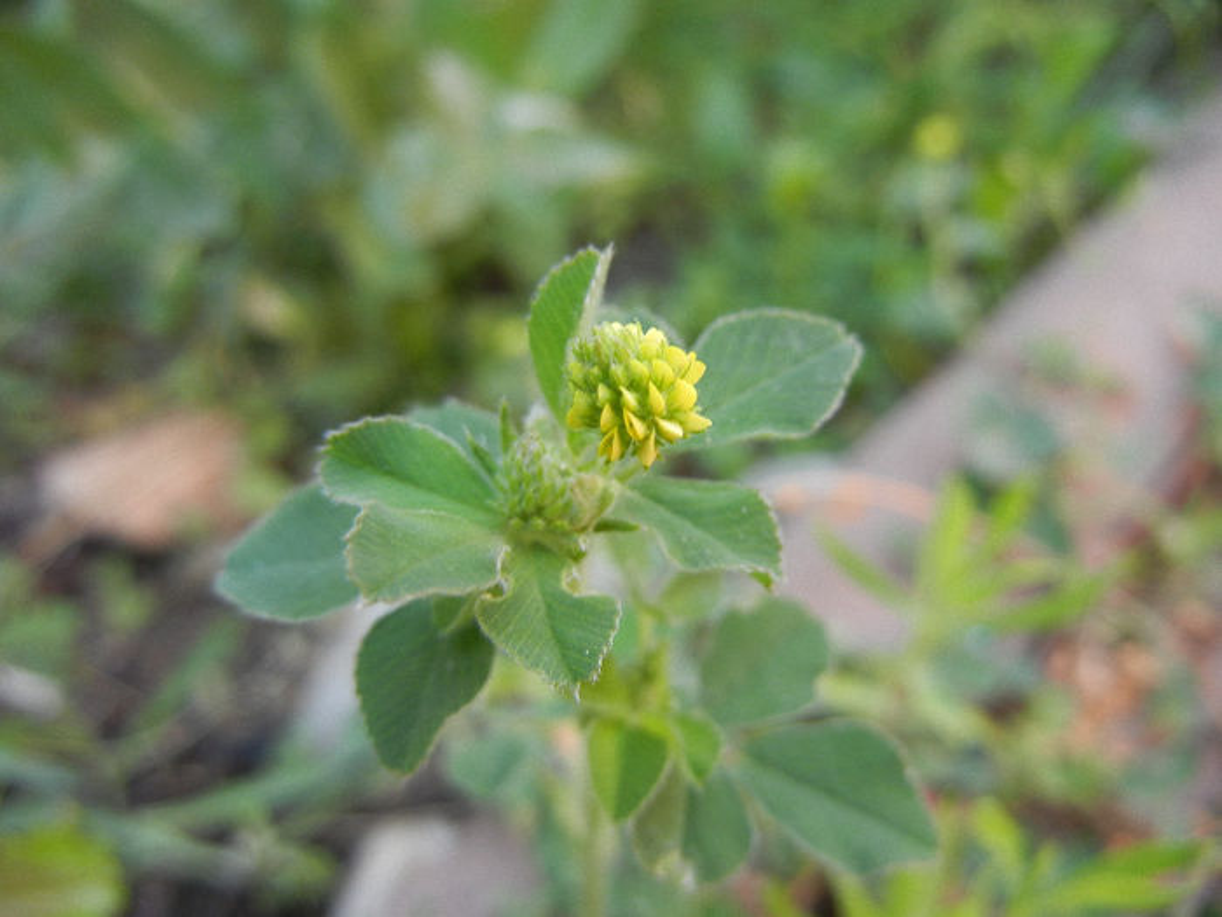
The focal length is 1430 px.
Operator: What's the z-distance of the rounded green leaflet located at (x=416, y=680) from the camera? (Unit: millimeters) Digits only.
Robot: 89
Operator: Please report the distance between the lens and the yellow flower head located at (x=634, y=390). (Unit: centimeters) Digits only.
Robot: 8.1
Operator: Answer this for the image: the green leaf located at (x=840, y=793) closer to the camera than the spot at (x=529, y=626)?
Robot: no
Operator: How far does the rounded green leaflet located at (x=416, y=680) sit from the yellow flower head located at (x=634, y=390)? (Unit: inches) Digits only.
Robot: 0.9
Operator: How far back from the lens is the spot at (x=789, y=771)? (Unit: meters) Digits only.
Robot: 0.112
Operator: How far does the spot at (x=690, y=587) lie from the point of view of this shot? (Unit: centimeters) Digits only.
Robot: 10.7
